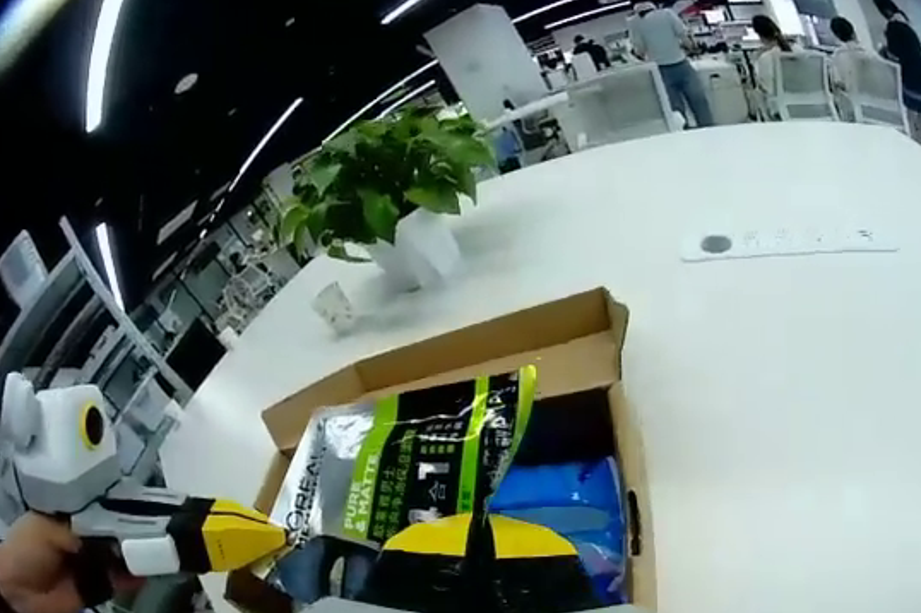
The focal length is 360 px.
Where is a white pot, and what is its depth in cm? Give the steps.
Location: (421, 257)
Endpoints: (388, 276), (449, 229)
Apparent size = √((449 - 388)² + (276 - 229)²) = 77 px
Physical size ≈ 13.5 cm
Depth = focal length · physical size / apparent size = 360 · 13.5 / 77 = 63.1 cm
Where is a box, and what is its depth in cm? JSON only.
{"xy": [570, 336], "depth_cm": 32.7}
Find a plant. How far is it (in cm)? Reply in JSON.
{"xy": [387, 168], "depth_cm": 48.2}
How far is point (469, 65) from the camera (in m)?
4.043
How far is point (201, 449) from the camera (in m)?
0.653
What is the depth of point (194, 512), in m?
0.135
